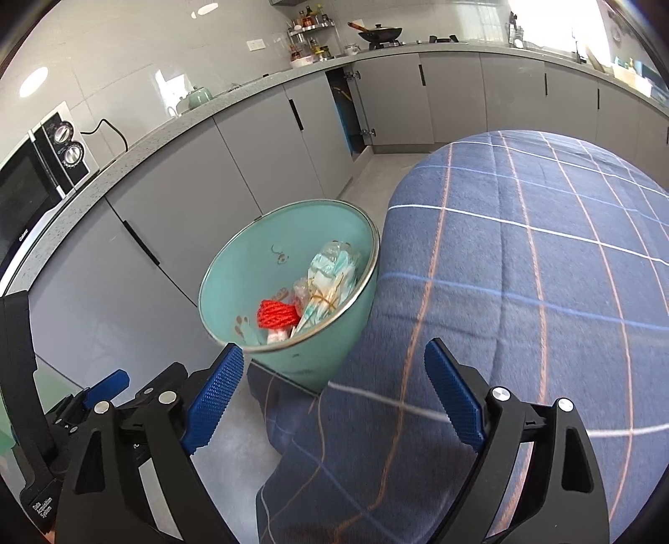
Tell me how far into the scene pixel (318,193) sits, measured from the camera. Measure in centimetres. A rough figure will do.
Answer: 117
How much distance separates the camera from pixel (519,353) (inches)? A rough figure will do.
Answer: 5
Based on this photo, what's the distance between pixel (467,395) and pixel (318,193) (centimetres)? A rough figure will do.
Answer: 118
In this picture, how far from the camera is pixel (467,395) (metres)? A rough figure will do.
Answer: 0.07
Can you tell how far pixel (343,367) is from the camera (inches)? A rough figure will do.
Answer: 7
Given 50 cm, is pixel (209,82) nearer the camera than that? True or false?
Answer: false
